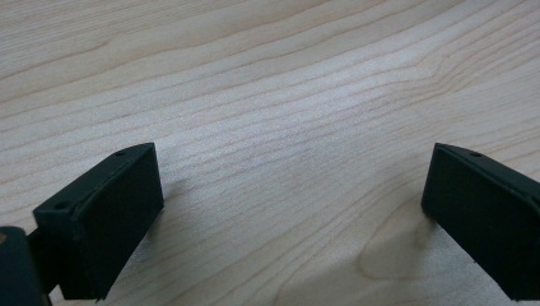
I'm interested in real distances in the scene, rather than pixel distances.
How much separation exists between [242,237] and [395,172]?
0.066 m

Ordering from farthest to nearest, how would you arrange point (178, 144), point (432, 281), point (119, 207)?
point (178, 144) → point (432, 281) → point (119, 207)

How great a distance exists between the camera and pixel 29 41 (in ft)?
0.465

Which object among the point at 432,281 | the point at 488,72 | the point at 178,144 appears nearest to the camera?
the point at 432,281

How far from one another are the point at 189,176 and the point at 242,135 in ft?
0.091

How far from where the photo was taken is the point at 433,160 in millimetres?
86

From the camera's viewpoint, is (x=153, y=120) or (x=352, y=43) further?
(x=352, y=43)

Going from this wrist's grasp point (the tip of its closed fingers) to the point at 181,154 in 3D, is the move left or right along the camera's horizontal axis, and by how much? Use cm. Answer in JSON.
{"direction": "left", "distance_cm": 4.6}

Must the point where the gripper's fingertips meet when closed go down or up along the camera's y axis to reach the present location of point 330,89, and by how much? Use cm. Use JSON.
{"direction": "up", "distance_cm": 3.2}

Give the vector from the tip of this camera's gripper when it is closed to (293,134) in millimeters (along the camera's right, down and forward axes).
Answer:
(0, -10, 8)

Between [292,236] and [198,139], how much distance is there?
0.182 ft

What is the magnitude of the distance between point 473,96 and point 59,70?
0.200m

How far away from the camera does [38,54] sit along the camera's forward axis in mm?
138

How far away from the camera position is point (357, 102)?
0.128 meters

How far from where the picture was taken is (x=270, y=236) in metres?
0.101

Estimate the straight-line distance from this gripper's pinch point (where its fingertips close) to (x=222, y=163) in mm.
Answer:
29

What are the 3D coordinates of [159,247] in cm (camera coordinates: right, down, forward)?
(-3.9, 3.4, 9.8)

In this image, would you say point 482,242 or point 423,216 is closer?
point 482,242

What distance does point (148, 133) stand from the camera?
119 mm

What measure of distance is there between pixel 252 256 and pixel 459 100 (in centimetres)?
11.8

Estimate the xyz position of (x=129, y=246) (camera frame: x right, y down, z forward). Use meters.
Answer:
(-0.037, 0.025, 0.073)

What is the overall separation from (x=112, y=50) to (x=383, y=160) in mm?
141

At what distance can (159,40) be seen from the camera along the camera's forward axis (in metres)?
0.143

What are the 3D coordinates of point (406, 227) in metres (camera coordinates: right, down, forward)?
(0.051, 0.028, 0.103)

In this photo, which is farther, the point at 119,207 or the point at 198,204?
the point at 198,204

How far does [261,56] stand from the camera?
13.9 centimetres

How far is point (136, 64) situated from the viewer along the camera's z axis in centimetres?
13.6
